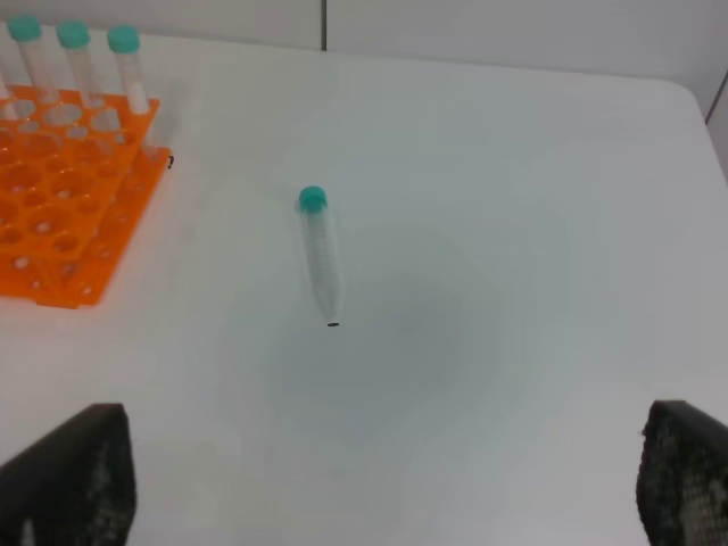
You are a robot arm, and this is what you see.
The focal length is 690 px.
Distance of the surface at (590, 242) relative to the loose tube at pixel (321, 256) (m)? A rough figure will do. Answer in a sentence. The distance from the loose tube at pixel (321, 256) to the surface at (590, 242) is 0.21 metres.
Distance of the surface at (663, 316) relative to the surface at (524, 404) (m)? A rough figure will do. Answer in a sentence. The distance from the surface at (524, 404) to the surface at (663, 316) is 0.13 metres.
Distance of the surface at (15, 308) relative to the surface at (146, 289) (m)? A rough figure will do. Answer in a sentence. The distance from the surface at (146, 289) to the surface at (15, 308) is 0.08 metres.
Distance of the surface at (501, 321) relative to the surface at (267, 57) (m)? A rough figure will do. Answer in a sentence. The distance from the surface at (267, 57) to the surface at (501, 321) is 0.36 metres.
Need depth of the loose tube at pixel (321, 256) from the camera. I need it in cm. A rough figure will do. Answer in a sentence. The range from the camera to the loose tube at pixel (321, 256) is 51 centimetres.
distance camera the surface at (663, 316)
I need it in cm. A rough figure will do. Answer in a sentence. The distance from the camera to the surface at (663, 316) is 49 centimetres.
